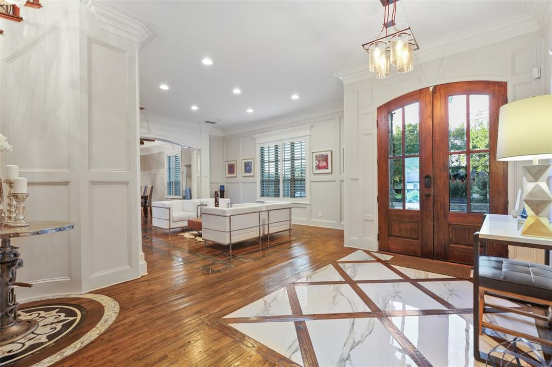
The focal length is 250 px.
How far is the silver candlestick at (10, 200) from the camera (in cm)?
201.0
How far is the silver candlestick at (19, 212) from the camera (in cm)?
201.6
